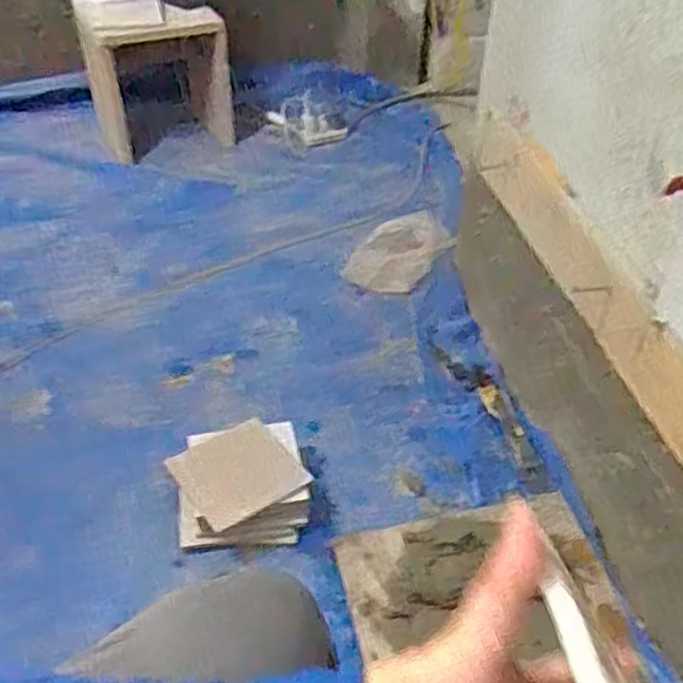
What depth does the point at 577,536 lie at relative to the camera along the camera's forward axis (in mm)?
975

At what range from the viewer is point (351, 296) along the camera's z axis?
1486 mm

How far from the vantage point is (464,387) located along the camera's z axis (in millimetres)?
1245

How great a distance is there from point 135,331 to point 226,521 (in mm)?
545

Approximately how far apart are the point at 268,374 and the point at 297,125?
1094mm

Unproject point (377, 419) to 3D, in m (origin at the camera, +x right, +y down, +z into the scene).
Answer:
(0.061, 0.133, 1.221)

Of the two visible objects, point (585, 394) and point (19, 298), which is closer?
point (585, 394)

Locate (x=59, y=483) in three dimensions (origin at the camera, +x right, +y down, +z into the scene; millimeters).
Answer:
(-427, 216, 1092)

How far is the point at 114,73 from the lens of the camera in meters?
2.100

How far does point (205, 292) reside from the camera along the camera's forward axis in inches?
58.66

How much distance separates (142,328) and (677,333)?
97.9 cm

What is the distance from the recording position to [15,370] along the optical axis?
4.259ft

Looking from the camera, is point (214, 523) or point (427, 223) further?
point (427, 223)

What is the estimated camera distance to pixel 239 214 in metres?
1.756

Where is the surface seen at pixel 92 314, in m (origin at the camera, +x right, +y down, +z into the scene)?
(-0.480, -0.050, 1.426)

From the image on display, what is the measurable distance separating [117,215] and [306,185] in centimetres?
48.3

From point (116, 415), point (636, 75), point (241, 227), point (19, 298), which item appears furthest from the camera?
point (241, 227)

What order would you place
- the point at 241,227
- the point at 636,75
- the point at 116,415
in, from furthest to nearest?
the point at 241,227
the point at 116,415
the point at 636,75

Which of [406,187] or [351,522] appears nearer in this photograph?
[351,522]

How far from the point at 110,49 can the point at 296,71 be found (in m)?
0.523

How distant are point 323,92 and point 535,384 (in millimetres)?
1396

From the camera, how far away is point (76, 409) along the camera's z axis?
1.224 metres

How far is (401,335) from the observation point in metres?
1.400
